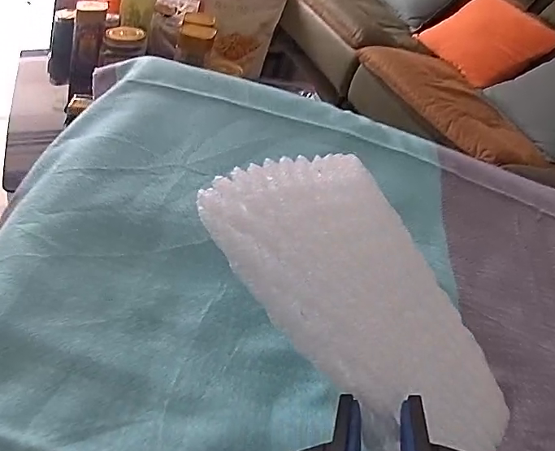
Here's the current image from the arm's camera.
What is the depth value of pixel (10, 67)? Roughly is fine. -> 168 centimeters.
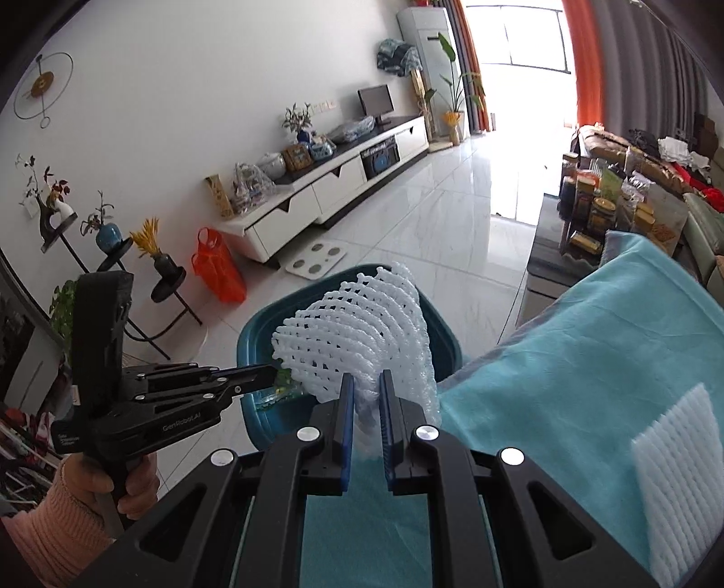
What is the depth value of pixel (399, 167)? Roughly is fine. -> 210 centimeters.
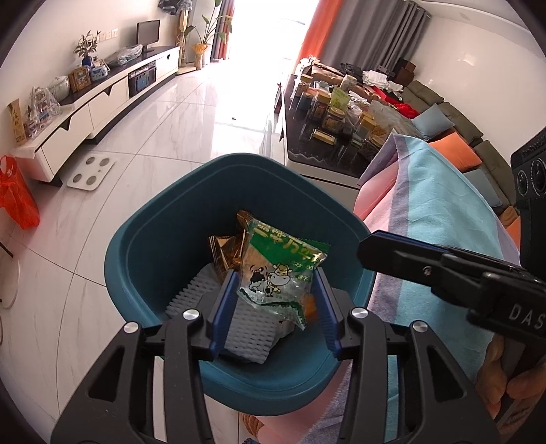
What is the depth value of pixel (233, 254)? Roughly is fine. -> 22 centimeters.
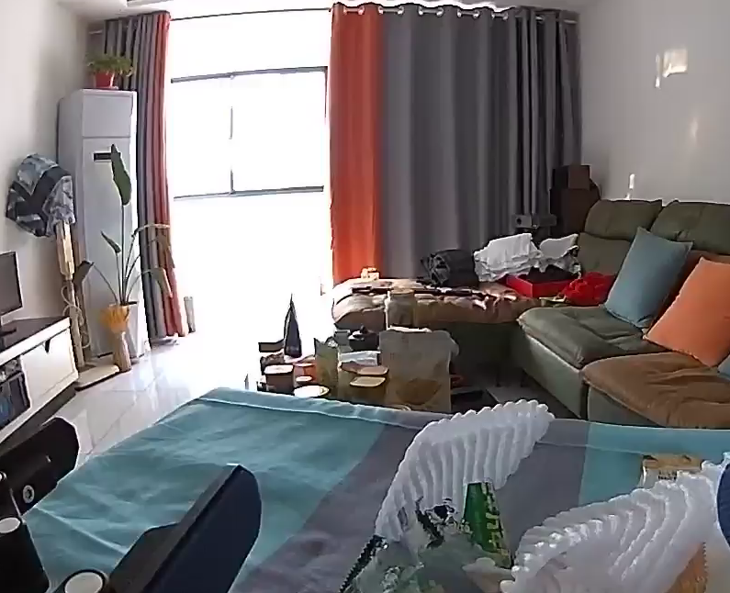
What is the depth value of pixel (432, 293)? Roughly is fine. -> 263 centimeters.
